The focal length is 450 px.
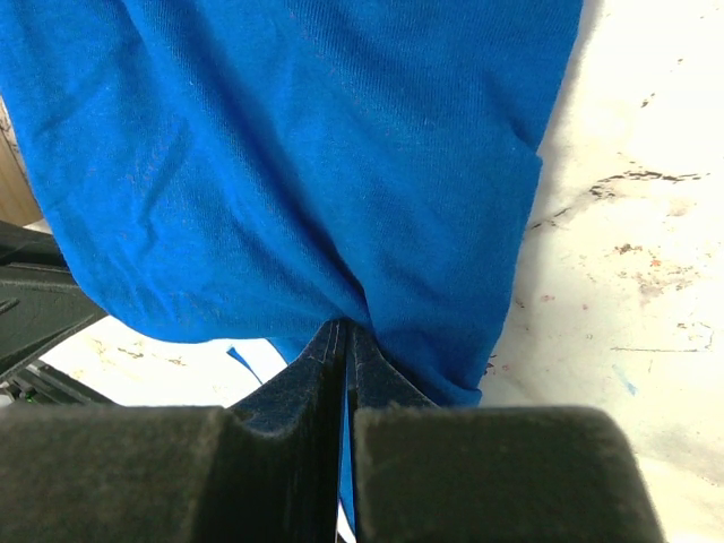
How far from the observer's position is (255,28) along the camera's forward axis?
4.21 inches

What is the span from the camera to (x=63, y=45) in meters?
0.128

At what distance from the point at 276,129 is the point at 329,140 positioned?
1.7 cm

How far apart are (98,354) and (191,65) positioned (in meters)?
0.256

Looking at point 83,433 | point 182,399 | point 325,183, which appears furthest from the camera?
point 182,399

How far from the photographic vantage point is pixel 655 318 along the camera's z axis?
0.325 ft

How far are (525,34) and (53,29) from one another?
0.130 meters

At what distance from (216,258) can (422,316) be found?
6.7 cm

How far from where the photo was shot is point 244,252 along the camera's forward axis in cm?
13.6

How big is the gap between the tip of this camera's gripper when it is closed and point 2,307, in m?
0.134

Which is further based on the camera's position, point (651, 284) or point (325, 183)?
point (325, 183)

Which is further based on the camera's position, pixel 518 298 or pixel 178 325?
pixel 178 325

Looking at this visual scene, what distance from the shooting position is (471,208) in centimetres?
10.2

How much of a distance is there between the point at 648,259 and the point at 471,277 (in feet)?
0.126

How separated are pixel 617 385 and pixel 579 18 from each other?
0.085 meters

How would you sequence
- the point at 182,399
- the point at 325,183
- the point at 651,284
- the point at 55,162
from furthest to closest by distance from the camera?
the point at 182,399 > the point at 55,162 > the point at 325,183 > the point at 651,284

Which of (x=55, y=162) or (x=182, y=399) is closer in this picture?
(x=55, y=162)

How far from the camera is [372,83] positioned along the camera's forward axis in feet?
0.319

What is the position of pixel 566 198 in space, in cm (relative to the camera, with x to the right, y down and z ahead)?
(4.4, -1.7, 9.7)

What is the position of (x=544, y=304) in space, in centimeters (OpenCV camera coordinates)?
(4.5, 0.8, 11.2)

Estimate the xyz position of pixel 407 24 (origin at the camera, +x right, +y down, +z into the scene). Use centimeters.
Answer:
(0.9, -5.1, 9.0)

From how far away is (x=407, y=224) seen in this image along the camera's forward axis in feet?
0.365

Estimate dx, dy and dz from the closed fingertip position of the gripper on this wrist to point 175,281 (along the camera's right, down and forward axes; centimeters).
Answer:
(-5.9, -1.7, 0.1)

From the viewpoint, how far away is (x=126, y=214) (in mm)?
145

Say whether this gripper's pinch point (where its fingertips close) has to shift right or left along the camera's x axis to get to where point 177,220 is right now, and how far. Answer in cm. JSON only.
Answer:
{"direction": "left", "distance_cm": 5.4}

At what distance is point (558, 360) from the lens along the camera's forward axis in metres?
0.117

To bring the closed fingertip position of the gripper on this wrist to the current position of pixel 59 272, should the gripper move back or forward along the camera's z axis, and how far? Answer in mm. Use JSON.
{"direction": "forward", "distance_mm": 23}
